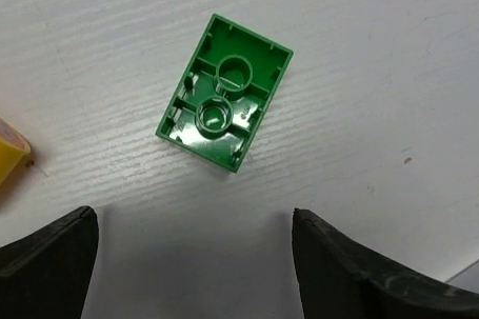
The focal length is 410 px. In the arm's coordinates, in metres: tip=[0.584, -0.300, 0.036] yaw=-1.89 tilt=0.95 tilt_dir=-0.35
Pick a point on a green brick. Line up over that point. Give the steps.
Green brick: pixel (233, 75)
Spot straight below the gripper: (193, 215)
Gap right in the image ≈ 0.014 m
Gap up in the image ≈ 0.053 m
Image right, in the arm's axes = (cos(yaw), sin(yaw)) = (cos(-1.89), sin(-1.89)) = (-0.314, -0.949)
Image up, in the arm's axes = (-sin(yaw), cos(yaw)) = (0.949, -0.314)
Move = gap right × image right + gap up × image up = 0.014 × (-0.314, -0.949) + 0.053 × (0.949, -0.314) = (0.046, -0.030) m
Goal = tip + move = (0.584, -0.300) + (0.046, -0.030) = (0.630, -0.330) m
Length of the move = √(0.046² + (-0.030)²) = 0.055 m
Already lined up (within 0.02 m)? 0.055 ≥ 0.02, so no
